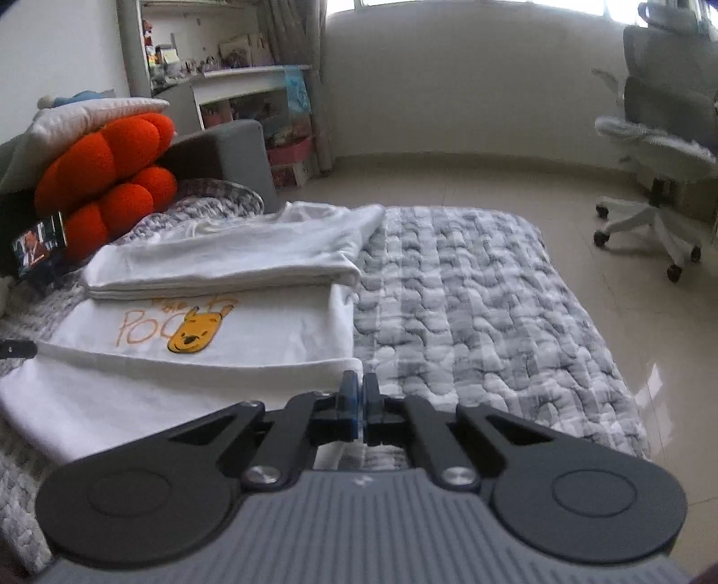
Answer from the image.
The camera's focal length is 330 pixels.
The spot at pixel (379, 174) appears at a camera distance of 187.8 cm.
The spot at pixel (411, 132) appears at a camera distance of 184.3 cm.
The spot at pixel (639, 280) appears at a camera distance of 82.3 cm.
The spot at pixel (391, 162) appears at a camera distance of 198.1 cm.
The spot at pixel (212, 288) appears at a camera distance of 28.2 cm.
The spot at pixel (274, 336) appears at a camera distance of 22.8 cm.
